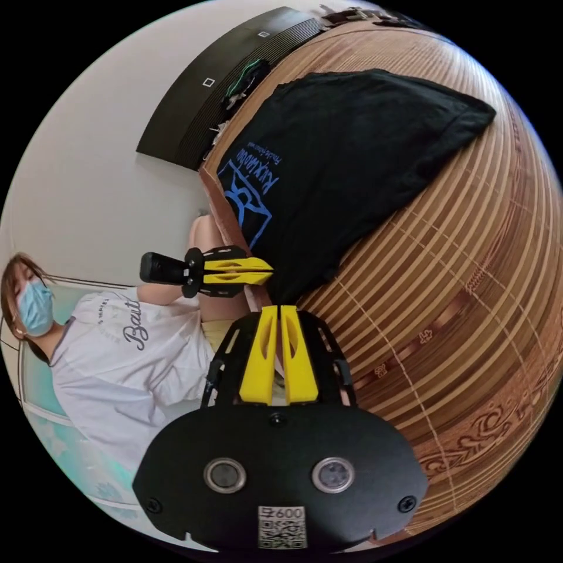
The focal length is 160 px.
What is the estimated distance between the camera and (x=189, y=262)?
0.272 meters

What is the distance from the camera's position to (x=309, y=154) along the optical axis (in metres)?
0.244

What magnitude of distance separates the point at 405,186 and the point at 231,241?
0.417 metres

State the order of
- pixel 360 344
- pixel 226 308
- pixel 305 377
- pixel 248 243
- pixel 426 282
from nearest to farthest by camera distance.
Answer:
pixel 305 377 → pixel 426 282 → pixel 360 344 → pixel 248 243 → pixel 226 308

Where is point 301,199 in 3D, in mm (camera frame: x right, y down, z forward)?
(33, -149, 252)

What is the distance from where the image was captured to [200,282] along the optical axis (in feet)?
0.874

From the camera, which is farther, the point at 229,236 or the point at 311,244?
the point at 229,236

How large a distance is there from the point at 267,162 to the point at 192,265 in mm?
312

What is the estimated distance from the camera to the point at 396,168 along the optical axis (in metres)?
0.132

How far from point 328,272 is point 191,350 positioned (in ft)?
1.657

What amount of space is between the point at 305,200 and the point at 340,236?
0.328ft

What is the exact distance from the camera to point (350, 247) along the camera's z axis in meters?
0.194

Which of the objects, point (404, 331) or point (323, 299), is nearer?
point (404, 331)

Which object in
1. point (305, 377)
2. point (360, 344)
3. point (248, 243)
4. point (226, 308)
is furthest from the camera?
point (226, 308)

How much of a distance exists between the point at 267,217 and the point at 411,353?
0.327 metres

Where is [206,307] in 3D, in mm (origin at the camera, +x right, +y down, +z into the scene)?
(-282, 70, 584)

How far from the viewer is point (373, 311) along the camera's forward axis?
0.544 ft

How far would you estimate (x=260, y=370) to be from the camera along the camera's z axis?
0.226 ft

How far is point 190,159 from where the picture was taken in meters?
1.251

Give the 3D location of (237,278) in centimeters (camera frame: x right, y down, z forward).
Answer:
(-7.3, -1.8, 26.5)

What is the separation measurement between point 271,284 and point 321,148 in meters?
0.262

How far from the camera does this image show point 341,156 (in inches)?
7.57

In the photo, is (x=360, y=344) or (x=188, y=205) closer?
(x=360, y=344)
